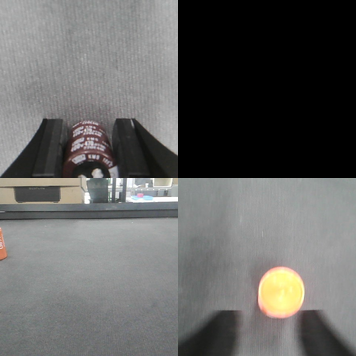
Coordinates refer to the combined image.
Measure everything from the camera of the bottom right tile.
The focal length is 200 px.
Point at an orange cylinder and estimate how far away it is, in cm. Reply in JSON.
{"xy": [281, 291], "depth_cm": 18.9}
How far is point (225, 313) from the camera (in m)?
0.11
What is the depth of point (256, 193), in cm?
29.8
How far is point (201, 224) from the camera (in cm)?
28.6
